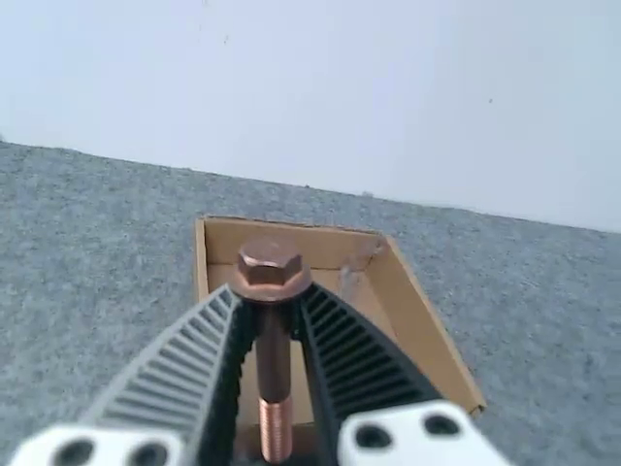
Is the copper bolt at (274, 335) or is the surface at (387, 350) the farther one from the camera?
Answer: the copper bolt at (274, 335)
Give me the range from the camera to the surface at (123, 390). Report lengths in centimeters. No need to be exact.
Answer: 9 centimetres.
Estimate, in the real 3D scene, the distance from the copper bolt at (274, 335) to the surface at (401, 404). Report lengths in centimeters. No need to be exact.
Answer: About 5 centimetres, straight-line.
How far is the surface at (347, 146) from the surface at (123, 390) in centimeters? No need to be exact.
Answer: I'd say 49 centimetres.
depth of the surface at (277, 263)
Report lengths in centimeters. No need to be exact.
Answer: Around 11 centimetres.
